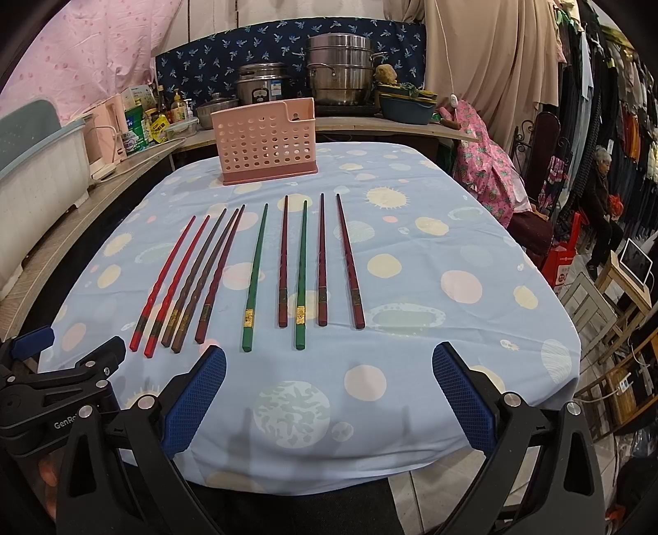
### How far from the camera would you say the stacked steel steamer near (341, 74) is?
approx. 73.3 cm

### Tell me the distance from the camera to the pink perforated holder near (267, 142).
approx. 39.8 cm

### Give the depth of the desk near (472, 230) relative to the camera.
approx. 30.8 cm

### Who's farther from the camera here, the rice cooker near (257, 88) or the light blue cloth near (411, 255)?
the rice cooker

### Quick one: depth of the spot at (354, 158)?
approx. 51.7 cm

